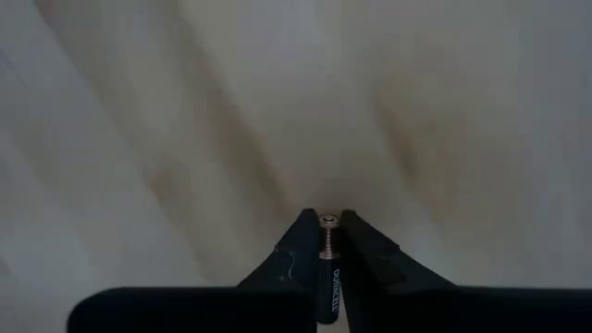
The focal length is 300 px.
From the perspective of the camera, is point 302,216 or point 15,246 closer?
point 302,216

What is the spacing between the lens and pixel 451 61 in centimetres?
9.2

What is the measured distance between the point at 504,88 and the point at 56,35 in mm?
157

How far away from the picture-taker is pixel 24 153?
12.8cm

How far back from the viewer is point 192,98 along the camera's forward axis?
4.31 inches

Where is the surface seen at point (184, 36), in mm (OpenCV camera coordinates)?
(-39, -46, 104)

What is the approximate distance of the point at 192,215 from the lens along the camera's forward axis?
12.2cm

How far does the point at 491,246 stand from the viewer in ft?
0.343

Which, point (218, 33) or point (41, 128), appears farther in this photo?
point (41, 128)

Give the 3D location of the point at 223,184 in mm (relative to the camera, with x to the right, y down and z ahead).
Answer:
(-29, 6, 116)

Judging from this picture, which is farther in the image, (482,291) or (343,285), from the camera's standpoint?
(343,285)

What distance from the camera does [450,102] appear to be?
9.5cm

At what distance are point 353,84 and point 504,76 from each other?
0.149 feet

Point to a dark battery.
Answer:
(328,269)

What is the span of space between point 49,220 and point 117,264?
1.46 inches

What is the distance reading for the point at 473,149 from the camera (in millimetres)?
98

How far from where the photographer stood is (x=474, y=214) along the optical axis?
0.337 feet

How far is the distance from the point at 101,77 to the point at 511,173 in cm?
15.0
